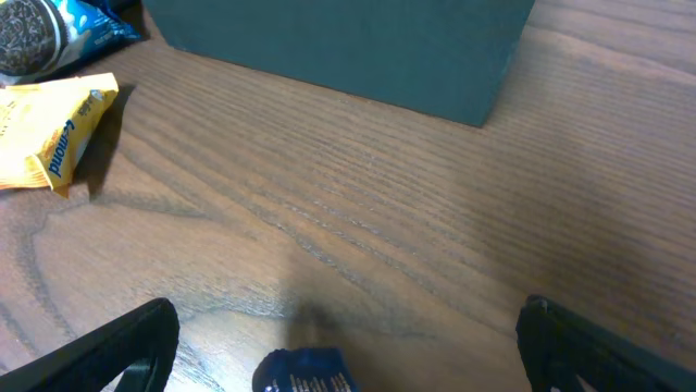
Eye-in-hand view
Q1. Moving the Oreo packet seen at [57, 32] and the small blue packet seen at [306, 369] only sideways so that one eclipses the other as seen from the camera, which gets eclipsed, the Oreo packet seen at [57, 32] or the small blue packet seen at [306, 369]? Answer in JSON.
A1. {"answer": "the Oreo packet"}

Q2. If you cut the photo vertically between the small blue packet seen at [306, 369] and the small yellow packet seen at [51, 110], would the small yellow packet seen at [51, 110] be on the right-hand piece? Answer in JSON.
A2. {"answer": "no"}

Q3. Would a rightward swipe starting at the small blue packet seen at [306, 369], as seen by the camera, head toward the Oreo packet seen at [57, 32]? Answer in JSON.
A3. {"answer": "no"}

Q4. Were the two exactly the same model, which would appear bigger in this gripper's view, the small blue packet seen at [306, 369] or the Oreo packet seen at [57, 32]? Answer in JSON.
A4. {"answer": "the small blue packet"}

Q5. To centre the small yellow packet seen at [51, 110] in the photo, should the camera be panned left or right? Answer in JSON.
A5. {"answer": "left"}

